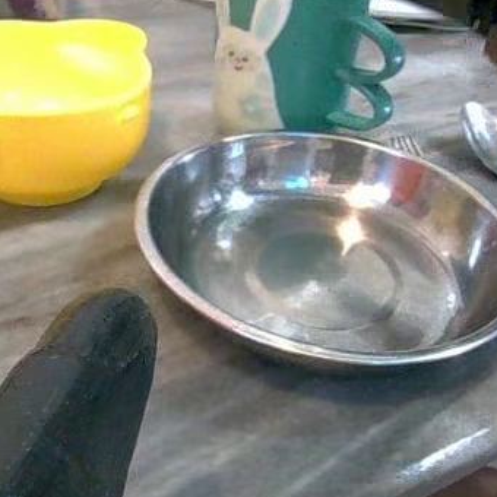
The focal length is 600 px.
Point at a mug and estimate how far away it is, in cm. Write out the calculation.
Pixel: (294, 19)
Edge pixels: (218, 41), (398, 41)
Size in the image = 398 - 218 = 180 px
Physical size ~ 9.0 cm
Depth = focal length * physical size / size in the image = 600 * 9.0 / 180 = 30.0 cm
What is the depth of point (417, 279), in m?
0.27
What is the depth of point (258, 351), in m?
0.21
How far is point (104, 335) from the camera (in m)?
0.08
